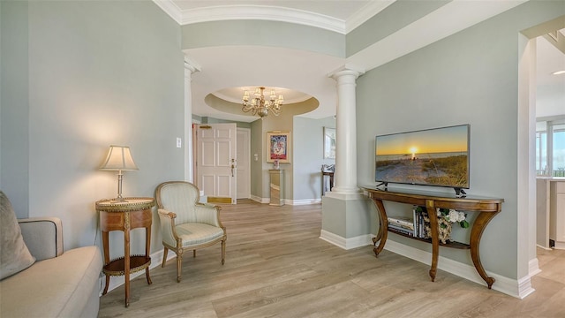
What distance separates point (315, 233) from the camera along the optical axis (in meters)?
3.62

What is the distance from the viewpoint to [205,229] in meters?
2.38

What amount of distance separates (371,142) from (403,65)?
101 cm

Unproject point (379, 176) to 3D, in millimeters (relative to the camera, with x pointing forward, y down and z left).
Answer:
(2924, 216, -1210)

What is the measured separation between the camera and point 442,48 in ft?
8.04

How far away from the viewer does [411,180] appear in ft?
8.36

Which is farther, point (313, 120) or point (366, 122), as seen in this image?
point (313, 120)

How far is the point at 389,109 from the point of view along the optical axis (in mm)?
2977

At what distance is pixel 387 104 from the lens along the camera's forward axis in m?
3.00

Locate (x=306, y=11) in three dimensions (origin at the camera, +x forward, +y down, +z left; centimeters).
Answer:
(266, -169, -28)

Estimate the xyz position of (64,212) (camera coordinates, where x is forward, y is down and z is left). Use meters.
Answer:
(1.73, 0.40, 1.61)

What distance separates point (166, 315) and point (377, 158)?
2661 mm

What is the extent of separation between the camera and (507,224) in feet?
6.56

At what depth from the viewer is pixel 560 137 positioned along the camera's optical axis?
618cm

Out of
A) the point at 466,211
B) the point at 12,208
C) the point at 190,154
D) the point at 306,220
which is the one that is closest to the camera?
the point at 12,208

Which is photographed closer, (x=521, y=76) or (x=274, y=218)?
(x=521, y=76)

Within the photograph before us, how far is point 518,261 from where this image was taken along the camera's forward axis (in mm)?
1933

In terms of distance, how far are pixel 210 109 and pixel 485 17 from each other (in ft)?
16.4

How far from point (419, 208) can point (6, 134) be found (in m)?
3.34

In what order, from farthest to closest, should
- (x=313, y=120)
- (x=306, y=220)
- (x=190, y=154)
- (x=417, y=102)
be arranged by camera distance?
(x=313, y=120) > (x=306, y=220) > (x=190, y=154) > (x=417, y=102)

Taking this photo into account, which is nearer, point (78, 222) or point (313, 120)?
point (78, 222)

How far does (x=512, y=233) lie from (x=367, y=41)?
230cm

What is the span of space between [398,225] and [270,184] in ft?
13.1
